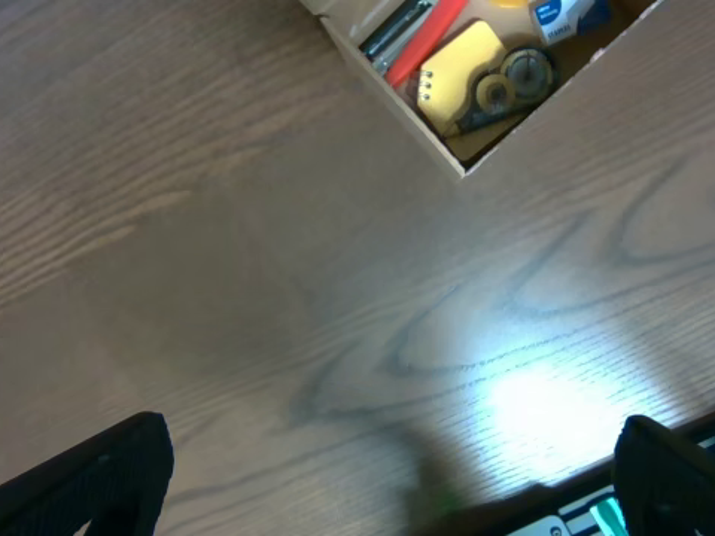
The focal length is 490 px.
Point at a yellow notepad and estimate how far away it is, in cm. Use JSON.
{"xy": [471, 54], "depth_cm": 37.2}
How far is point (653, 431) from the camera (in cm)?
8.4
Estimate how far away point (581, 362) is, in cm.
40.7
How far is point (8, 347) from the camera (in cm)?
45.0
